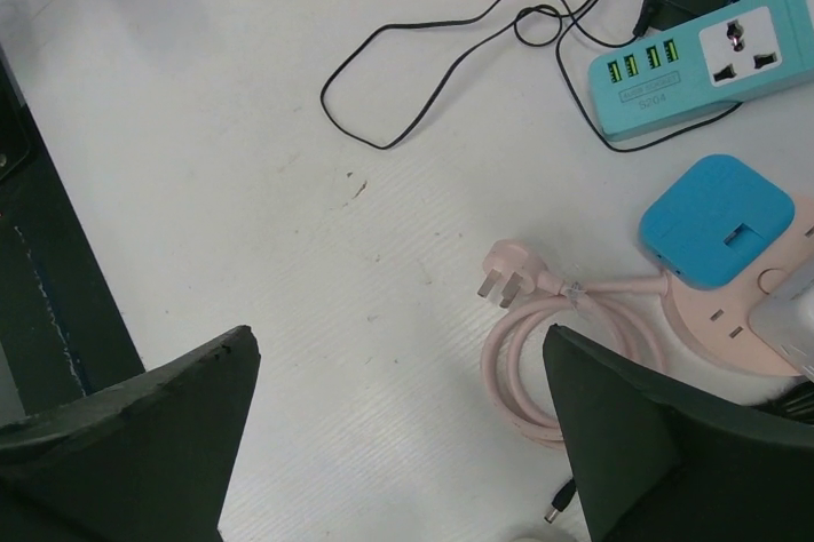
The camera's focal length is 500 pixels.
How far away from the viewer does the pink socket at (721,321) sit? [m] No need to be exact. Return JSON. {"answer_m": 0.27}
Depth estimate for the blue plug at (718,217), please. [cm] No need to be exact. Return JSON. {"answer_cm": 26}
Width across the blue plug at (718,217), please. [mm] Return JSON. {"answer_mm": 67}
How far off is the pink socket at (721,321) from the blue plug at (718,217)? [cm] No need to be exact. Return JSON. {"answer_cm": 6}
